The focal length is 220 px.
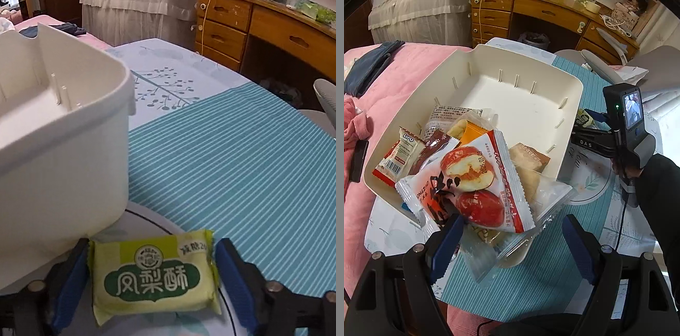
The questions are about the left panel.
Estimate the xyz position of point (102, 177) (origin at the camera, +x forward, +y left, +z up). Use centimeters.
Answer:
(8.6, 2.6, -0.4)

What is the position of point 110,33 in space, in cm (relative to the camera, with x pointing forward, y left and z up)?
(148.9, 43.3, 108.1)

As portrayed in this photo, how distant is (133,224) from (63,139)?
0.084 m

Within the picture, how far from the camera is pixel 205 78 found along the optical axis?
255 millimetres

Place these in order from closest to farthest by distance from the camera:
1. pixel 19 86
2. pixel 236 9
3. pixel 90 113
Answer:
pixel 90 113
pixel 19 86
pixel 236 9

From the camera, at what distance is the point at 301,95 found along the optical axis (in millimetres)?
1121

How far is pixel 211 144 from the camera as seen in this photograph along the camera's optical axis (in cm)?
18.1

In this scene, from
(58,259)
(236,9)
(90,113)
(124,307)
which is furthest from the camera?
(236,9)

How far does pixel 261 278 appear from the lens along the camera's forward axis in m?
0.078

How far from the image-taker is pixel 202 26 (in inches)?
39.03

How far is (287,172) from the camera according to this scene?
0.544 feet

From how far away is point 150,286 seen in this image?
9.4 centimetres

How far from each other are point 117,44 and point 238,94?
1.604 m

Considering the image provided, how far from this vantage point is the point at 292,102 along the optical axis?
108.7cm

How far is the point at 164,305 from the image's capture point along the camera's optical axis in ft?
0.293

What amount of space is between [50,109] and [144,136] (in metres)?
0.110

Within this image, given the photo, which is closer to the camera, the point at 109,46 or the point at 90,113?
the point at 90,113

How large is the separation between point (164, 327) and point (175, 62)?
296mm

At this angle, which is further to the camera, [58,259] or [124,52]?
[124,52]

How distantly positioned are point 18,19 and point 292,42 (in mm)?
2750

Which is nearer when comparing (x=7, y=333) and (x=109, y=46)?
(x=7, y=333)

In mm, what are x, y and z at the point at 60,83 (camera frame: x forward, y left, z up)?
(184, 101, 83)

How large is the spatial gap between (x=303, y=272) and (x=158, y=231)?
0.101 meters
